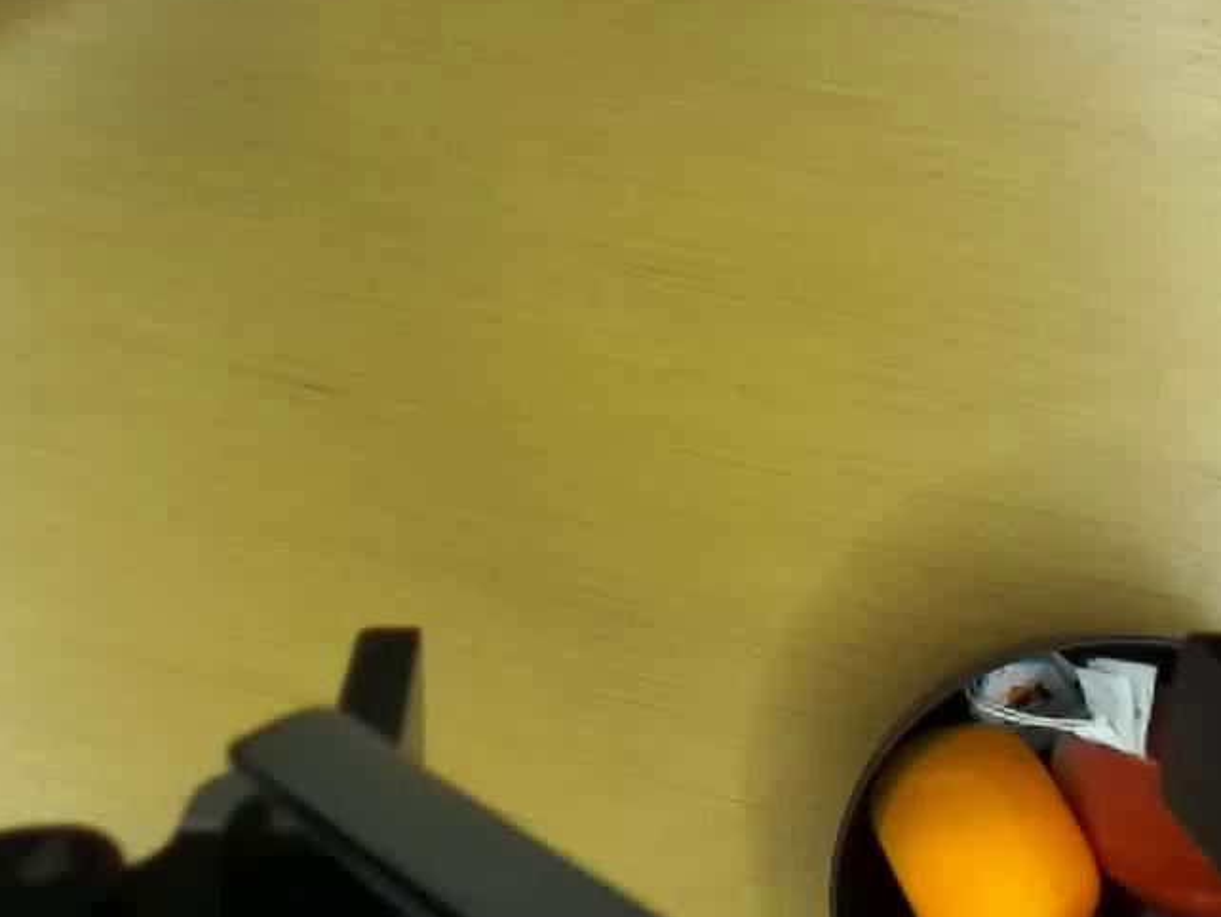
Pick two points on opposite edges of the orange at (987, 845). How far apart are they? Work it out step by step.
Actual size ≈ 5.5 cm
Edges: (902, 886), (1067, 808)
Size in the image = √((1067 - 902)² + (886 - 808)²) = 183 px
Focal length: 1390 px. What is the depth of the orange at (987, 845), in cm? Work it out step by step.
Distance = focal length · actual size / size in the image = 1390 · 5.5 / 183 = 41.8 cm
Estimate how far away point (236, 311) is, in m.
0.507
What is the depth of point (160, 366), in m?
0.516
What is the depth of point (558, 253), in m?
0.482
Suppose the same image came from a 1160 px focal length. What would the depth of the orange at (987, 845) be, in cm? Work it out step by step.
Distance = focal length · actual size / size in the image = 1160 · 5.5 / 183 = 34.9 cm
